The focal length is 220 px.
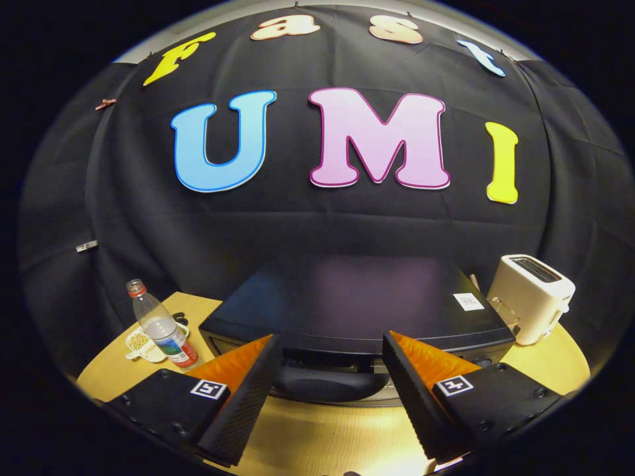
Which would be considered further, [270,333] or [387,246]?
[387,246]

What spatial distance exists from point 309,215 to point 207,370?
452 millimetres

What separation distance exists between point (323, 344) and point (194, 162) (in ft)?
1.900

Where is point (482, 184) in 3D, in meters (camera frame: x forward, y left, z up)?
(0.444, -0.439, 0.173)

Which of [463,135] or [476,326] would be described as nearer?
[476,326]

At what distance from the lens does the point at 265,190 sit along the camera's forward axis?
0.498 meters

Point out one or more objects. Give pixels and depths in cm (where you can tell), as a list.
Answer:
- door handle (329, 383)
- water bottle (164, 327)
- wooden table (329, 436)
- toaster oven (361, 311): 19.3 cm

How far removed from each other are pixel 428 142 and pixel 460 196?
0.176 metres

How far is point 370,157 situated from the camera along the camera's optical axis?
0.457 m

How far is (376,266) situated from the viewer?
290 mm

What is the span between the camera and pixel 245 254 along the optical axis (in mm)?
551

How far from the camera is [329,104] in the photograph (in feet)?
1.387

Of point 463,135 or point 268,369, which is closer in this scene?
point 268,369

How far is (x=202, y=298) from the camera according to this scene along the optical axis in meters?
0.508

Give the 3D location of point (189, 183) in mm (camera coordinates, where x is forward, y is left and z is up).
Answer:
(501, 351, 172)

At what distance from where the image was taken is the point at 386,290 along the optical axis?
226 mm

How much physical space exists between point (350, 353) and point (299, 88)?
0.606 m

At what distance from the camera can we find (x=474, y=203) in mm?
461
